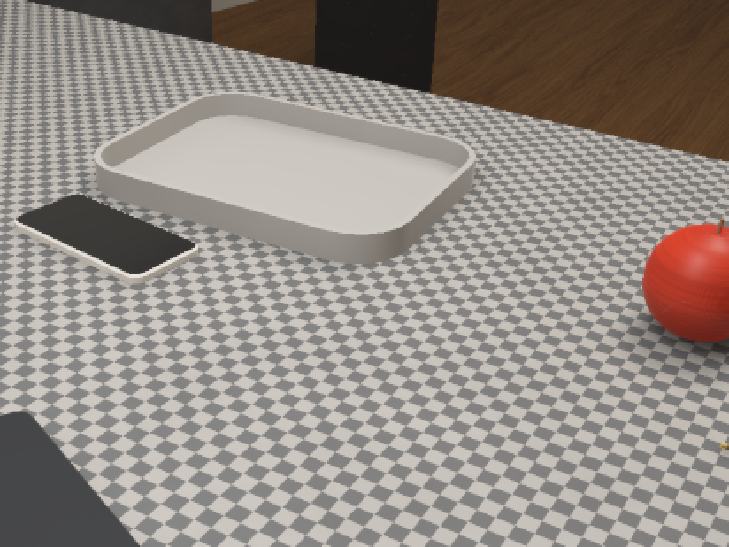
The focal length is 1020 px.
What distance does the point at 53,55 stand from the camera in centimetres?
116.4

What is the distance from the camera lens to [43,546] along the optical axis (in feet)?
1.599

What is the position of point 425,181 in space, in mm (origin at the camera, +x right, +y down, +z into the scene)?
(53, -80, 901)

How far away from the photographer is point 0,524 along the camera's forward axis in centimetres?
49.9

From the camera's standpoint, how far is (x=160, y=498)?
53.4cm

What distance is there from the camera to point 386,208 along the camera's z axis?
85.1 centimetres

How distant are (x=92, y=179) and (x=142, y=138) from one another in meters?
0.069

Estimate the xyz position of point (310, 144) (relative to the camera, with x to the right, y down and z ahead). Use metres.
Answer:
(-0.051, -0.120, 0.964)

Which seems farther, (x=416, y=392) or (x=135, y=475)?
(x=416, y=392)

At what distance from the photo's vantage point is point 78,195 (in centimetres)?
83.3

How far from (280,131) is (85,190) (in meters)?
0.209

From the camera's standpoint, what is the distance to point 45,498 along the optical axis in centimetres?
51.7

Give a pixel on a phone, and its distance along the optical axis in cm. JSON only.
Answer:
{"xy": [107, 238], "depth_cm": 77.1}

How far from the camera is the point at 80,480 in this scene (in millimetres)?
531

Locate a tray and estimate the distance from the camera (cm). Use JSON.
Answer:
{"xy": [289, 174], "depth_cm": 90.2}

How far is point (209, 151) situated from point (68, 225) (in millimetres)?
190

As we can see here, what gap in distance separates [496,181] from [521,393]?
323 millimetres
